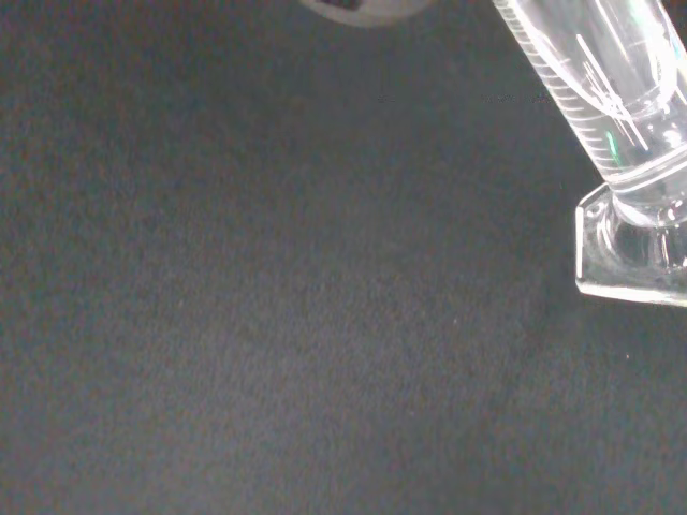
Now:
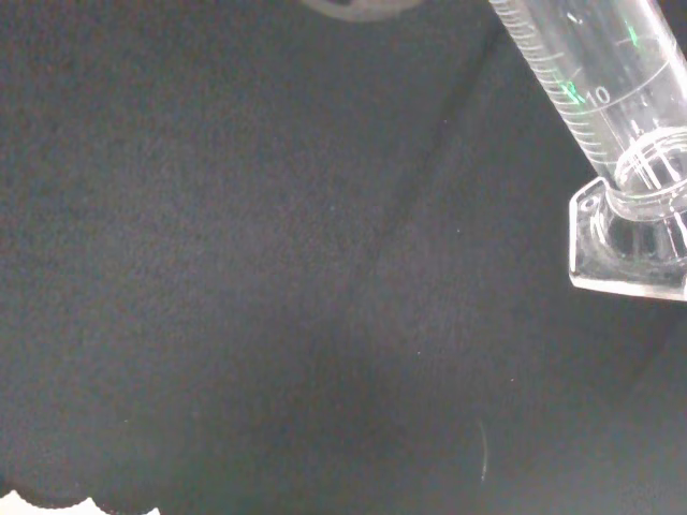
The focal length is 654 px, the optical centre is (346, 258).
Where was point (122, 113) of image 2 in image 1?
[220, 212]
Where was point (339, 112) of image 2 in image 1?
[459, 207]
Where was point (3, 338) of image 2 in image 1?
[92, 454]
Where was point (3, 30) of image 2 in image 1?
[107, 131]
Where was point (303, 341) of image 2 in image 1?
[424, 488]
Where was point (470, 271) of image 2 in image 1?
[648, 413]
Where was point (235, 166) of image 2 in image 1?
[339, 270]
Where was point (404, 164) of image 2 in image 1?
[544, 270]
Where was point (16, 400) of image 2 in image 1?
out of view
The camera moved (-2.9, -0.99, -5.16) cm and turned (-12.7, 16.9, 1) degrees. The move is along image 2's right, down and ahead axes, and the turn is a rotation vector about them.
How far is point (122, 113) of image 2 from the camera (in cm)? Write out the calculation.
Match in image 1: (220, 212)
Lens distortion: small
With the camera's turn undone = (220, 212) rotated by (12.7, -16.9, -1) degrees = (-13, 51)
Disparity in x = -13 - 122 = -135 px
Pixels from centre = -13 - 346 = -359 px
Depth = (focal length * move right - pixels from centre * move ahead) / disparity = (654 * (-2.9) - (-359) * (-5.16)) / (-135) = (-1896.6 - 1852.44) / (-135) = -3749.04 / (-135) = 27.8 cm
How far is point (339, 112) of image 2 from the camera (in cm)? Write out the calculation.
Match in image 1: (459, 207)
Lens distortion: small
With the camera's turn undone = (459, 207) rotated by (12.7, -16.9, -1) degrees = (262, 56)
Disparity in x = 262 - 339 = -77 px
Pixels from centre = 262 - 346 = -84 px
Depth = (focal length * move right - pixels from centre * move ahead) / disparity = (654 * (-2.9) - (-84) * (-5.16)) / (-77) = (-1896.6 - 433.44) / (-77) = -2330.04 / (-77) = 30.3 cm
